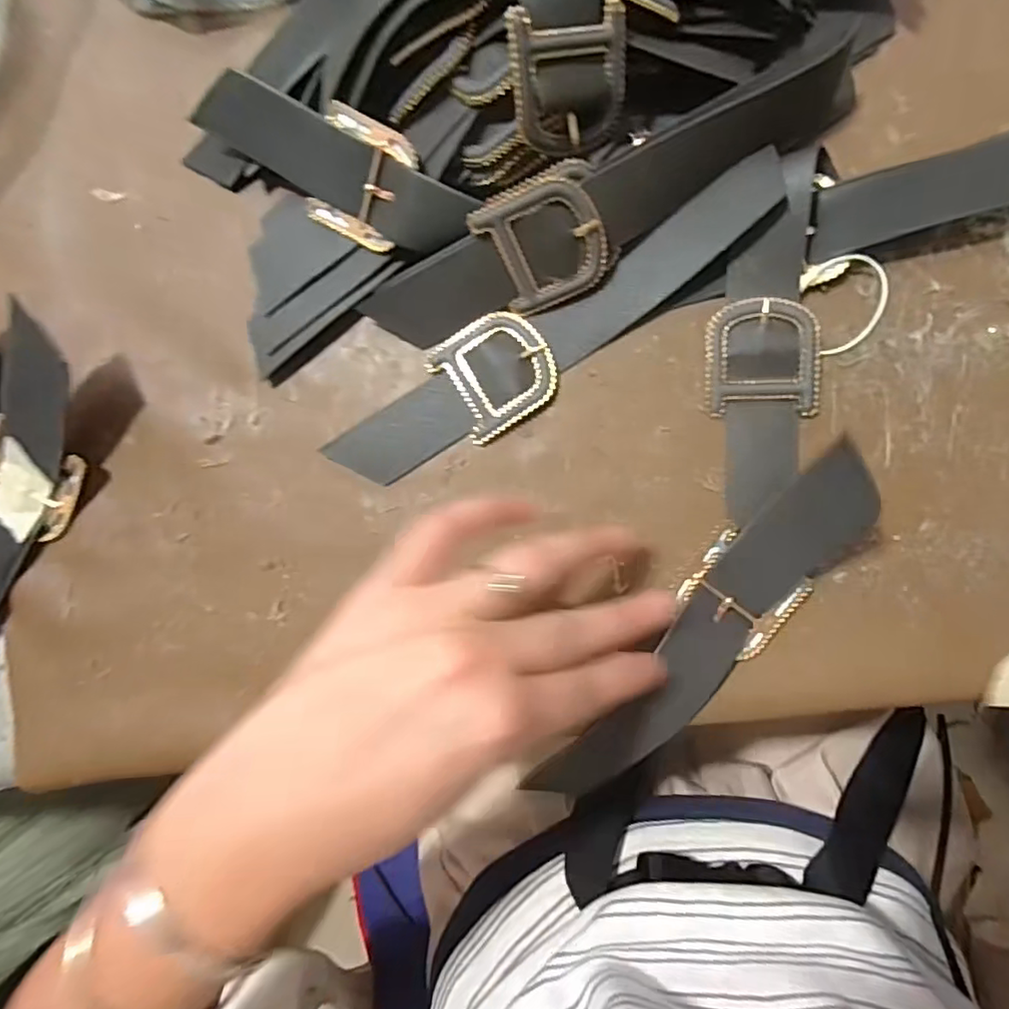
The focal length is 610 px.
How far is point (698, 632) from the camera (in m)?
0.254
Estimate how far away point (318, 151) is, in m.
0.257
